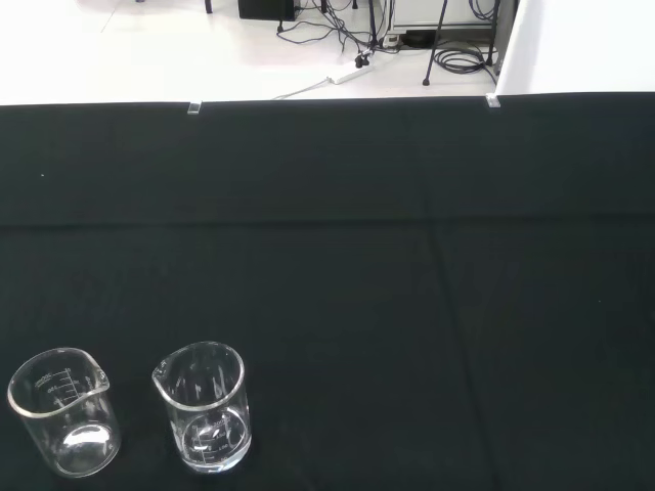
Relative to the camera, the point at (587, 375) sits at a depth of 622 millimeters.
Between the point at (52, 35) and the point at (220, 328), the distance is 2906 millimeters.
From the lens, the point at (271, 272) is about 732 millimeters away.
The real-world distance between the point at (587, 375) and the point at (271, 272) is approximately 355 millimeters.
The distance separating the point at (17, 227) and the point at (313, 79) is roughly 2126 millimeters.
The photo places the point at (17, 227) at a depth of 793 millimeters.
